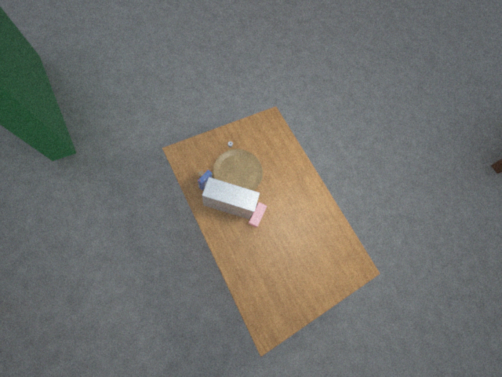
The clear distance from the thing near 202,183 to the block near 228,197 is 0.017 m.
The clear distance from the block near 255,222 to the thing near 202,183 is 0.230 m.
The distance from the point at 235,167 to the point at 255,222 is 0.273 m.
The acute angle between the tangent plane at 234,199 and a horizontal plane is 1 deg.
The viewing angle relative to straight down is 21 deg.
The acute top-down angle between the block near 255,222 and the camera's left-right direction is 65 deg.
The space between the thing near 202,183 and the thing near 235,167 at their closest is 0.013 m.
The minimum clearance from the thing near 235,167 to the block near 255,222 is 0.057 m.
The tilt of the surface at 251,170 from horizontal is 0 deg.
